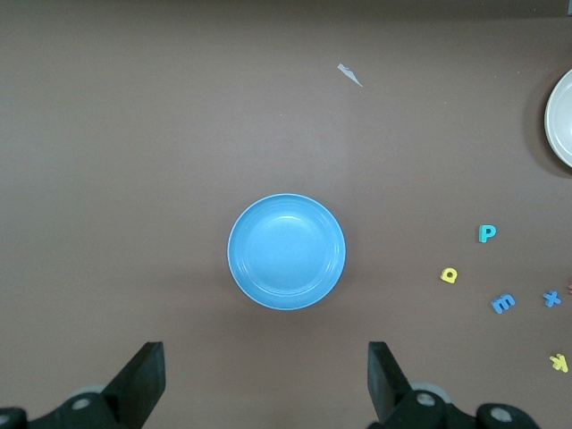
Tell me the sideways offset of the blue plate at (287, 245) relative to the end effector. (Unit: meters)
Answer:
Right 0.007 metres
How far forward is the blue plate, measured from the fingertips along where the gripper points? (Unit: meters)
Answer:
Around 0.432 metres
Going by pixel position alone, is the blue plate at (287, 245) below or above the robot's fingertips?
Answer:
Above
